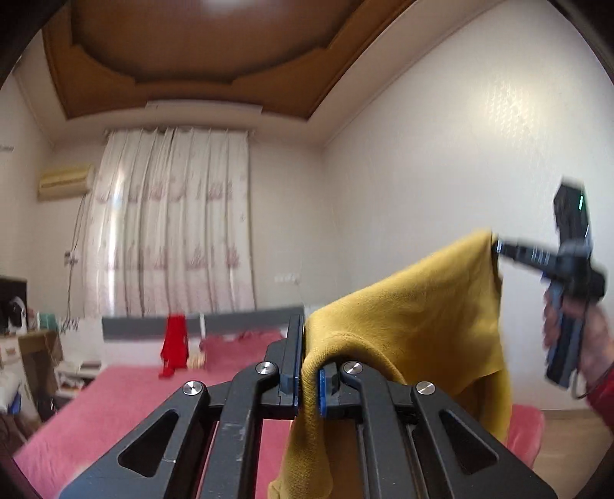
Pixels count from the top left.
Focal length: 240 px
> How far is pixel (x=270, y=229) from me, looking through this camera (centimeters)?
About 236.6 cm from the camera.
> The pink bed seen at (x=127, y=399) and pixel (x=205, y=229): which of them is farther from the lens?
Probably pixel (x=205, y=229).
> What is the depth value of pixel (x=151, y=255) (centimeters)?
175.9 cm, roughly.
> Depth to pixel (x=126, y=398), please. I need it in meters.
0.850 m from the camera.
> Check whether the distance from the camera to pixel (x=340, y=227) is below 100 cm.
no
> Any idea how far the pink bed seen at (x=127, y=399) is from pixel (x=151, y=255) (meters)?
roughly 1.274 m
